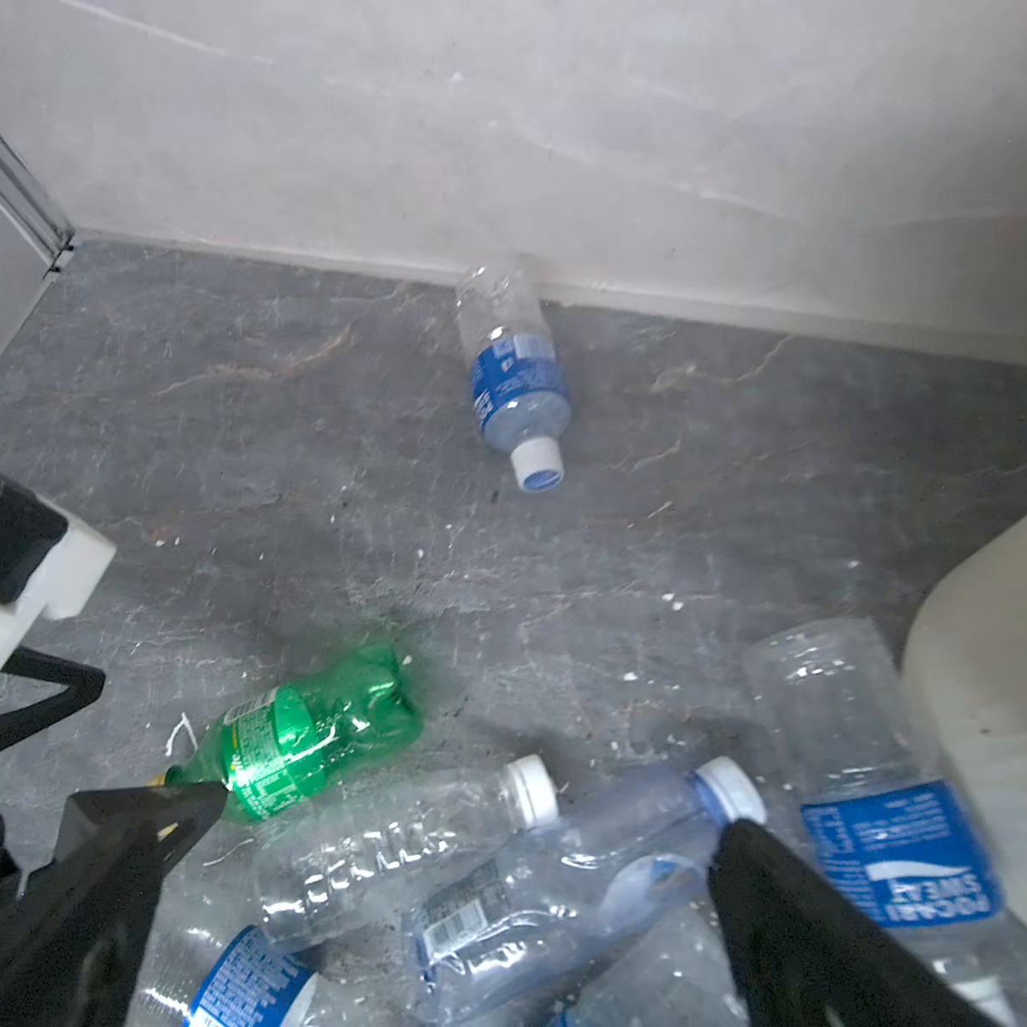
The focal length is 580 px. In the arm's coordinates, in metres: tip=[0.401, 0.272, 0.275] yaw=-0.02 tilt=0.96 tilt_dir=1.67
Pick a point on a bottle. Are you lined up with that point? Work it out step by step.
Bottle: pixel (519, 390)
Where the gripper would land if lowered vertically: (501, 838)
Error right in the image ≈ 0.027 m
Error up in the image ≈ 0.236 m
Image right, in the arm's axes = (cos(yaw), sin(yaw)) = (cos(-0.02), sin(-0.02)) = (1.000, -0.020)
Image up, in the arm's axes = (-sin(yaw), cos(yaw)) = (0.020, 1.000)
Move = error right * image right + error up * image up = 0.027 * (1.000, -0.020) + 0.236 * (0.020, 1.000) = (0.032, 0.235) m
New position = tip + move = (0.401, 0.272) + (0.032, 0.235) = (0.433, 0.507) m
Distance to move = sqrt(0.032^2 + 0.235^2) = 0.237 m
Lined up (within 0.02 m)? 0.237 >= 0.02, so no
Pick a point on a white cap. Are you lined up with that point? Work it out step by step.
White cap: pixel (537, 458)
Where the gripper would land if lowered vertically: (501, 838)
Error right in the image ≈ 0.035 m
Error up in the image ≈ 0.200 m
Image right, in the arm's axes = (cos(yaw), sin(yaw)) = (cos(-0.02), sin(-0.02)) = (1.000, -0.020)
Image up, in the arm's axes = (-sin(yaw), cos(yaw)) = (0.020, 1.000)
Move = error right * image right + error up * image up = 0.035 * (1.000, -0.020) + 0.200 * (0.020, 1.000) = (0.039, 0.199) m
New position = tip + move = (0.401, 0.272) + (0.039, 0.199) = (0.440, 0.471) m
Distance to move = sqrt(0.039^2 + 0.199^2) = 0.203 m
Lined up (within 0.02 m)? 0.203 >= 0.02, so no
